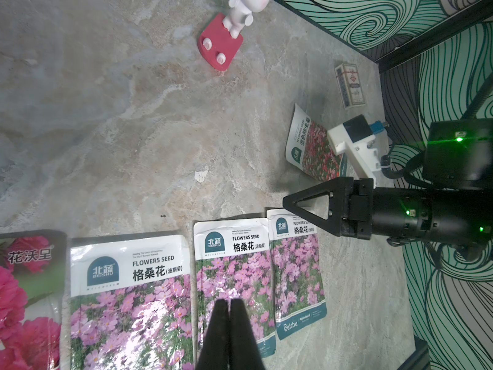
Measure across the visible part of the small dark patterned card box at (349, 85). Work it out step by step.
Real size ~ 9.0 cm
Opposite edges: (344, 63), (355, 106)
Size in the image = sqrt((355 - 344)**2 + (106 - 63)**2) = 44 px
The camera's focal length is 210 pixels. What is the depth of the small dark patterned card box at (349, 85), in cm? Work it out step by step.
Distance = focal length * real size / size in the image = 210 * 9.0 / 44 = 43.0 cm
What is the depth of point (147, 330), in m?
0.211
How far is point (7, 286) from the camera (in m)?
0.166
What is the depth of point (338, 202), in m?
0.252
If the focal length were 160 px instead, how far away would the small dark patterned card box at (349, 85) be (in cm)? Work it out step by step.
Distance = focal length * real size / size in the image = 160 * 9.0 / 44 = 32.7 cm
